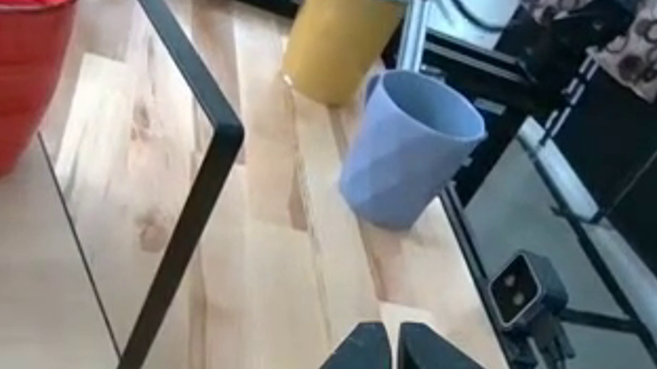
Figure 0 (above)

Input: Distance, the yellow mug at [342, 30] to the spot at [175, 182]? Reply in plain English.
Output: About 23.3 cm apart.
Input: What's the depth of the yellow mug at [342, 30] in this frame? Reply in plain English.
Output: It's 62.6 cm away.
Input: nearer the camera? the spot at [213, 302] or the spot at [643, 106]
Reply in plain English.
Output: The spot at [213, 302] is closer to the camera.
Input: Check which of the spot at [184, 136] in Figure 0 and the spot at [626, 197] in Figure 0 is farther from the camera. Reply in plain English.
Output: The farther one is the spot at [626, 197] in Figure 0.
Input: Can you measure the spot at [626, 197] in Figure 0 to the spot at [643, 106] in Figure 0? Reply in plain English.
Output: Somewhere around 35.2 cm.
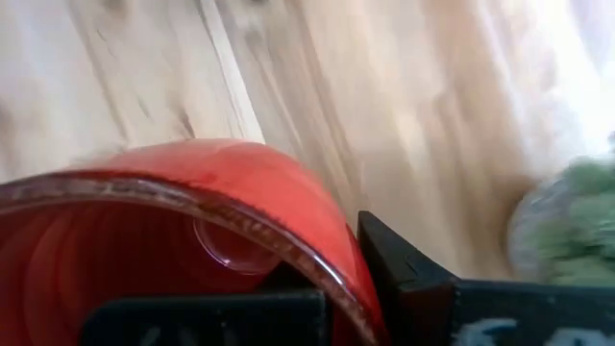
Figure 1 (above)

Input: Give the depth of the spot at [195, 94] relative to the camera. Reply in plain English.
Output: Close to 21.3 cm.
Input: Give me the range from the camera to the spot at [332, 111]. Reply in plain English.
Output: Its depth is about 21.2 cm.
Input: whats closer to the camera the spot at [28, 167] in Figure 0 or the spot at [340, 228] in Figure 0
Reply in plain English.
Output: I'd say the spot at [28, 167] in Figure 0.
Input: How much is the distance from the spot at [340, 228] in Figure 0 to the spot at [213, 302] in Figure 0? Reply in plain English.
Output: approx 13.9 cm
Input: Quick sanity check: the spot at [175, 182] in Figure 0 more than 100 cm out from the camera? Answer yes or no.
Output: No
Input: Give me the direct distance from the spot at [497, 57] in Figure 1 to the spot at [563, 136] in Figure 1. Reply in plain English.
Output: Roughly 7.1 cm.
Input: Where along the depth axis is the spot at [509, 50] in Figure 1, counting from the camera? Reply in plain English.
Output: Depth: 21.0 cm.
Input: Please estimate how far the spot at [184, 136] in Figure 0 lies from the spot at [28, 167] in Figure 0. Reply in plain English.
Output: I'd say 17.4 cm.
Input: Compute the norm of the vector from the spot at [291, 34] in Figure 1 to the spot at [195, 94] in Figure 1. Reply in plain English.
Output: Approximately 7.8 cm.
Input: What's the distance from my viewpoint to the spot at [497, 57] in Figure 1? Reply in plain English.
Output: About 21.1 cm from the camera.
